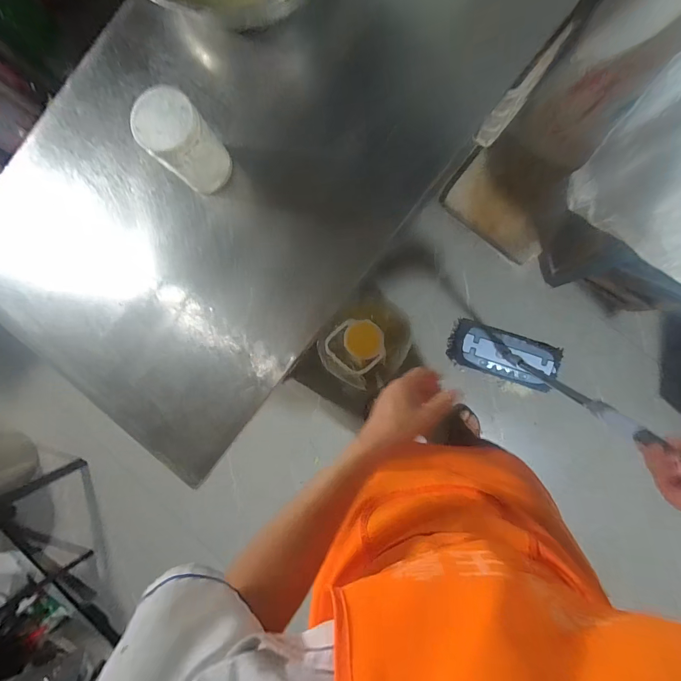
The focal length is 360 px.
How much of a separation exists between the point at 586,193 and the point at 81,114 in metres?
0.885

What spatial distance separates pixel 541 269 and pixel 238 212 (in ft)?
2.786

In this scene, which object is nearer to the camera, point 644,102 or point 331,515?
point 331,515

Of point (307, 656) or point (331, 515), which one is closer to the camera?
point (307, 656)

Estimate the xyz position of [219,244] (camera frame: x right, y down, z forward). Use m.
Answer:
(-0.175, -0.138, 0.519)

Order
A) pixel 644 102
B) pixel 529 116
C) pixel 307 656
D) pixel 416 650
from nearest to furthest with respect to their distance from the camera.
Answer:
pixel 416 650 < pixel 307 656 < pixel 644 102 < pixel 529 116

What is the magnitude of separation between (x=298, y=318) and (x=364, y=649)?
391 mm

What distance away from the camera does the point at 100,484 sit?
987 millimetres

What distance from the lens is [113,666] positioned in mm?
218

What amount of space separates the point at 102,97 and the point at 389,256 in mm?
744

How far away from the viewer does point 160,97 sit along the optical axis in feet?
1.313

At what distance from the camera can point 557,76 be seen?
2.619 ft

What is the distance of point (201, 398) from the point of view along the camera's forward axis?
515mm

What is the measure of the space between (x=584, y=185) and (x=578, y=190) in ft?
0.042

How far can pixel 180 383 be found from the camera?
20.44 inches

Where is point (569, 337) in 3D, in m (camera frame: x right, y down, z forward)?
(0.635, -0.008, 0.997)

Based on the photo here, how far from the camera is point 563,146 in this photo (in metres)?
0.848

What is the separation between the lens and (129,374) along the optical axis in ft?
1.684

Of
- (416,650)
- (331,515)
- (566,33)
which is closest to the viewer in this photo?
(416,650)

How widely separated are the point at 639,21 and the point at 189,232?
85.0cm

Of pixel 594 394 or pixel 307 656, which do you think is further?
pixel 594 394

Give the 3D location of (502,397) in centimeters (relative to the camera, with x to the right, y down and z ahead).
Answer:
(45.6, 15.9, 101.1)

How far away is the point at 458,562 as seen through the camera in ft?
0.803
